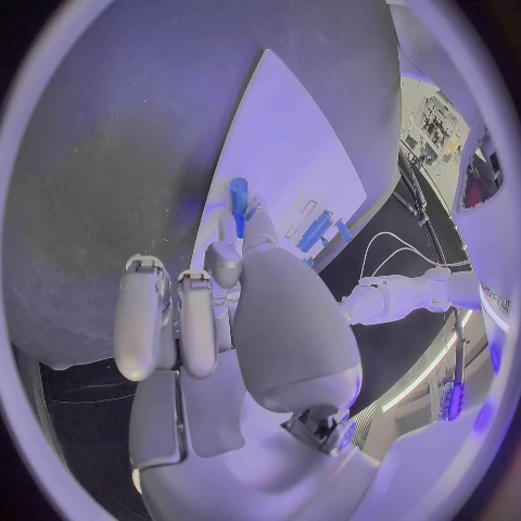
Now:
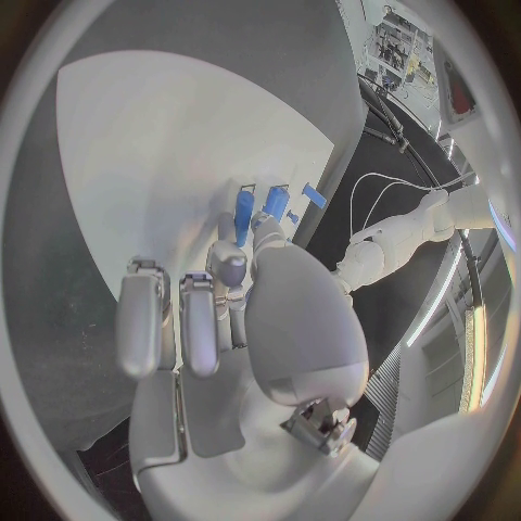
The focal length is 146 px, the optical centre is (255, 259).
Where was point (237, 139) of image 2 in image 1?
[319, 168]
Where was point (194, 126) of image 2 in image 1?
[307, 148]
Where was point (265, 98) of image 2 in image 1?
[341, 150]
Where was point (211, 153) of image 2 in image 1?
[305, 169]
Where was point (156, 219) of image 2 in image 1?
[263, 190]
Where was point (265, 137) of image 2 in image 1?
[332, 174]
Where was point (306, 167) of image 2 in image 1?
[344, 205]
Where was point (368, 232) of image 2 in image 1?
[375, 280]
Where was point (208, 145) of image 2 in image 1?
[307, 164]
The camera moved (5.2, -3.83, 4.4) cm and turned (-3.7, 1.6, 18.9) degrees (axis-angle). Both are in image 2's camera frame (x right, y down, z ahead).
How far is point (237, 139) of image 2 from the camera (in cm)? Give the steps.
Same point in image 1: (319, 168)
Lens distortion: too large to triangulate
Depth by eye ≈ 9.8 cm
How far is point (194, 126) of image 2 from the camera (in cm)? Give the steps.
Same point in image 1: (307, 148)
Lens distortion: too large to triangulate
Depth by eye ≈ 7.1 cm
